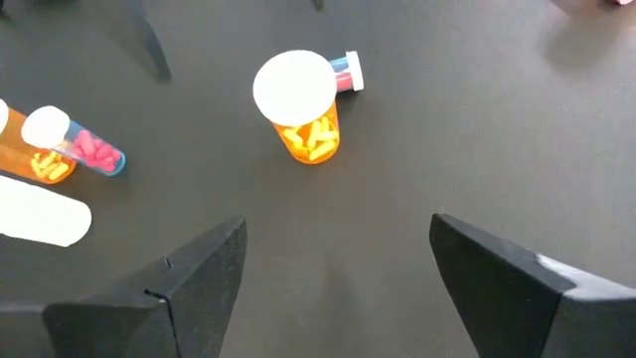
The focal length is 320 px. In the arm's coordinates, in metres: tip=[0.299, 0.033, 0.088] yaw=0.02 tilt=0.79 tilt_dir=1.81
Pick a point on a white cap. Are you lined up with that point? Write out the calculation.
White cap: pixel (294, 89)
Spot straight below the gripper: (367, 269)
Gap right in the picture ≈ -0.028 m
Gap up in the picture ≈ 0.086 m
Picture right, in the arm's axes = (cos(yaw), sin(yaw)) = (cos(0.02), sin(0.02)) = (1.000, 0.020)
Picture up, in the arm's axes = (-sin(yaw), cos(yaw)) = (-0.020, 1.000)
Move = gap right × picture right + gap up × picture up = -0.028 × (1.000, 0.020) + 0.086 × (-0.020, 1.000) = (-0.030, 0.085) m
Target = tip + move = (0.299, 0.033) + (-0.030, 0.085) = (0.269, 0.118) m
Length of the move = √((-0.030)² + 0.085²) = 0.090 m
Lined up (within 0.02 m)? 0.090 ≥ 0.02, so no
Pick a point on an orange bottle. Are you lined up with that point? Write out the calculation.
Orange bottle: pixel (34, 163)
Spot straight below the gripper: (367, 269)
Gap right in the picture ≈ -0.244 m
Gap up in the picture ≈ 0.080 m
Picture right, in the arm's axes = (cos(yaw), sin(yaw)) = (cos(0.02), sin(0.02)) = (1.000, 0.020)
Picture up, in the arm's axes = (-sin(yaw), cos(yaw)) = (-0.020, 1.000)
Move = gap right × picture right + gap up × picture up = -0.244 × (1.000, 0.020) + 0.080 × (-0.020, 1.000) = (-0.246, 0.075) m
Target = tip + move = (0.299, 0.033) + (-0.246, 0.075) = (0.053, 0.108) m
Length of the move = √((-0.246)² + 0.075²) = 0.257 m
Lined up (within 0.02 m)? 0.257 ≥ 0.02, so no
